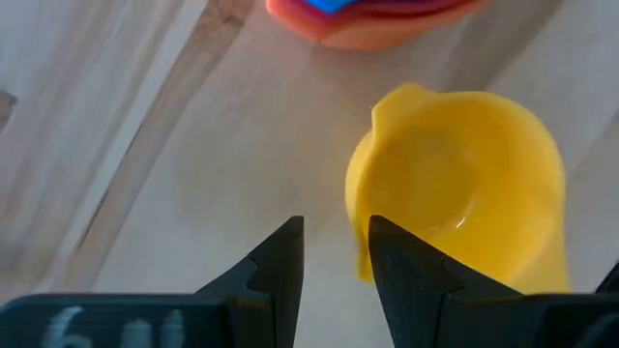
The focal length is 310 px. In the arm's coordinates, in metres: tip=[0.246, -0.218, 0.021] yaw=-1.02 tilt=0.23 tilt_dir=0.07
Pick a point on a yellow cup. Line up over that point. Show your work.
Yellow cup: pixel (455, 184)
Going straight down, the gripper lands at: (326, 208)
Gap right in the image ≈ 0.055 m
Gap up in the image ≈ 0.012 m
Image right, in the arm's axes = (cos(yaw), sin(yaw)) = (cos(-1.02), sin(-1.02)) = (0.523, -0.852)
Image up, in the arm's axes = (-sin(yaw), cos(yaw)) = (0.852, 0.523)
Move = gap right × image right + gap up × image up = 0.055 × (0.523, -0.852) + 0.012 × (0.852, 0.523) = (0.039, -0.041) m
Goal = tip + move = (0.246, -0.218) + (0.039, -0.041) = (0.285, -0.259) m
Length of the move = √(0.039² + (-0.041)²) = 0.057 m
Lined up before moving (within 0.02 m)? 0.057 ≥ 0.02, so no
